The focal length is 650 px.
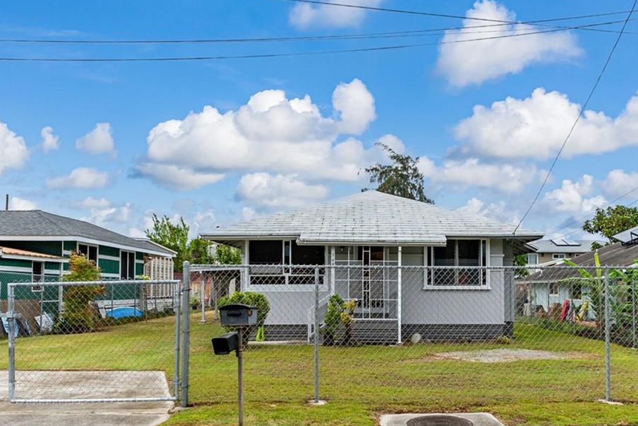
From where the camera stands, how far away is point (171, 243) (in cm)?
4169

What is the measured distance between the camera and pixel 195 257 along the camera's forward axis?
42561 mm

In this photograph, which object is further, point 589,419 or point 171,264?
point 171,264

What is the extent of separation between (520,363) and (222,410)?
6.88 m

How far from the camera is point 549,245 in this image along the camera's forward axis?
4786cm

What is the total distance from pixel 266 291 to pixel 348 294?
7.63ft

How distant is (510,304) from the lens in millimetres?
18175

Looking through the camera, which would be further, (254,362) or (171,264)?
(171,264)

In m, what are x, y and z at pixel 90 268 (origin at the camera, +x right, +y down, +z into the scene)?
(-8.73, 2.16, 24.95)

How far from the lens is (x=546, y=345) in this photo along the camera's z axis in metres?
16.2

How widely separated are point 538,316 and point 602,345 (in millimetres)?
11757

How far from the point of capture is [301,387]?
968 cm

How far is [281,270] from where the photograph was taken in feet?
59.7

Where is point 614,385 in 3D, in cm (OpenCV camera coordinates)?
(466, 272, 986)

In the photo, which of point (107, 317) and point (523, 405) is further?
point (107, 317)

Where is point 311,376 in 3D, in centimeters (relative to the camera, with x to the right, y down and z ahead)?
(-13, 280, 1087)

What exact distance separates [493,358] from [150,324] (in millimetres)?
15590

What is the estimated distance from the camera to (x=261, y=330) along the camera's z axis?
699 inches

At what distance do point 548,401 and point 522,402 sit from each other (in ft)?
1.34

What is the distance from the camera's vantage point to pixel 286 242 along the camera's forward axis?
60.6 ft

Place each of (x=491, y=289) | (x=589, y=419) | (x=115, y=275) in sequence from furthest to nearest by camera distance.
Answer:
1. (x=115, y=275)
2. (x=491, y=289)
3. (x=589, y=419)

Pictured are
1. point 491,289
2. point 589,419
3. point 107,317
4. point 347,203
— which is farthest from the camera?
point 107,317

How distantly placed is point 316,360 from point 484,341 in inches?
404
